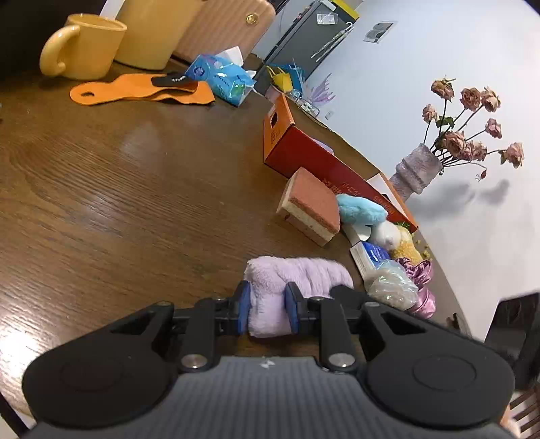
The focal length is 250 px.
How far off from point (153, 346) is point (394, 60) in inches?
81.44

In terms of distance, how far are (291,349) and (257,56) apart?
183.75 inches

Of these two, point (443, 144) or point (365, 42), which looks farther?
point (365, 42)

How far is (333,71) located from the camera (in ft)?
7.25

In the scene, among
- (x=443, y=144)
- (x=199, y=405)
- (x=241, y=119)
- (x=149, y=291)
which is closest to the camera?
(x=199, y=405)

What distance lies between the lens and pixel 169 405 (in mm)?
40

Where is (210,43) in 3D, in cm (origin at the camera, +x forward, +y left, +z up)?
(45.3, 13.4, 41.3)

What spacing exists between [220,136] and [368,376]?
0.33 metres

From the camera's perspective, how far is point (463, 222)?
72.9 cm

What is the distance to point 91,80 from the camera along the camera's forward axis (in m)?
0.23

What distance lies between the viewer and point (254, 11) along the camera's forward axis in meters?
0.41

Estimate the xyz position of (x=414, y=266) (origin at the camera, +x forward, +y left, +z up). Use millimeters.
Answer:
(340, -223, -64)

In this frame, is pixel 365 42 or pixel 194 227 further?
pixel 365 42

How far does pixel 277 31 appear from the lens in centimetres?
349.8

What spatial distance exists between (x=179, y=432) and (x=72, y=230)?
0.14 m

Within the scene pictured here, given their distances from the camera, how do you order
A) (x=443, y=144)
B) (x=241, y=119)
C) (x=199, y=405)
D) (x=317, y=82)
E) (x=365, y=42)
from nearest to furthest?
(x=199, y=405), (x=241, y=119), (x=443, y=144), (x=365, y=42), (x=317, y=82)

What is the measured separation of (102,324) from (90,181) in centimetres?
10.7

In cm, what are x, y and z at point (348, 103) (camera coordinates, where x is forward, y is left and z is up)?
(174.9, -62.0, 95.5)

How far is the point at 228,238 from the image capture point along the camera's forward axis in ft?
0.68

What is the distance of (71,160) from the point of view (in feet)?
0.48

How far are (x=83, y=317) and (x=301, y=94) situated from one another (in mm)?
2597

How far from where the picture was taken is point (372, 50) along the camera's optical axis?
1.72m

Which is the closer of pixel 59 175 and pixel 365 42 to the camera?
pixel 59 175
